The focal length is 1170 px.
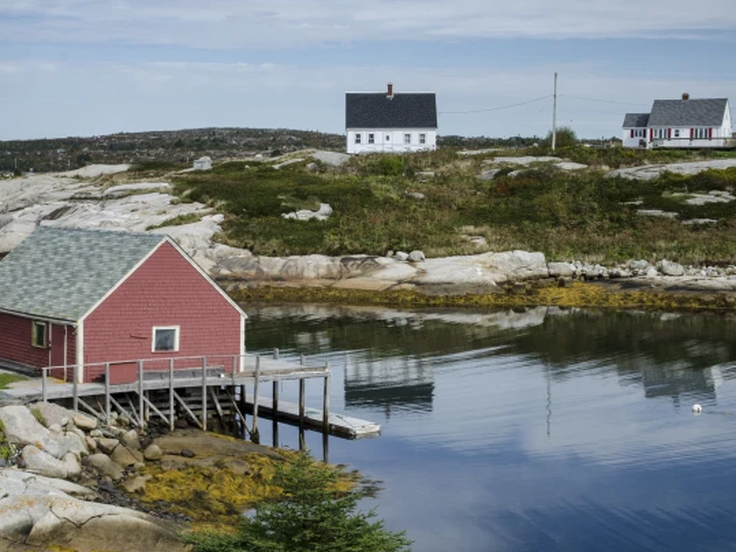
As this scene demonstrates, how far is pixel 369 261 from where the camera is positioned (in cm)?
7048

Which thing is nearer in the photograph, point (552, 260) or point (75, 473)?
point (75, 473)

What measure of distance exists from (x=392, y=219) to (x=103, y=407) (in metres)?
48.1

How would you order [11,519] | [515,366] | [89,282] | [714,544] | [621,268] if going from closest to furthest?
[11,519] → [714,544] → [89,282] → [515,366] → [621,268]

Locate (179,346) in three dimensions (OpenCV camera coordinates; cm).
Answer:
(-565, 211, 3495)

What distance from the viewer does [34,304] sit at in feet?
115

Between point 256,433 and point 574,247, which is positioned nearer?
point 256,433

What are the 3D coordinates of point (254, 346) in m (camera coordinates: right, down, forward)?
(-4.89, 3.03, 50.33)

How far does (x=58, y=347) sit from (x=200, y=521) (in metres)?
9.68

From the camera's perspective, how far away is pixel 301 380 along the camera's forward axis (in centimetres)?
3579

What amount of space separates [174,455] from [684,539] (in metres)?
13.1

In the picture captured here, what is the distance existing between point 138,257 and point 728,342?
104ft

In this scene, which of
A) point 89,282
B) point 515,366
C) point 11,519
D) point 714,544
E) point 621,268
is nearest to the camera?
point 11,519

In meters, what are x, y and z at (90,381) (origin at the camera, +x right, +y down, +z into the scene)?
(-7.95, 3.03, 33.35)

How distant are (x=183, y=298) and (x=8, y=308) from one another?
5.38 metres

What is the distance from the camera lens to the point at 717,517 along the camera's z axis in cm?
2897

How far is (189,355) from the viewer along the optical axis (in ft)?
115

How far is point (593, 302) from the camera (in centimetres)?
6672

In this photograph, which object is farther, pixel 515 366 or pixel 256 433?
pixel 515 366

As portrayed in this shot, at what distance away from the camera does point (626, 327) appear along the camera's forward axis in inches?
2344

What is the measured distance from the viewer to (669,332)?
5780 cm

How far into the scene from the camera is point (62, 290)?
114ft

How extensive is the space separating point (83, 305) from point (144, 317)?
6.01 feet
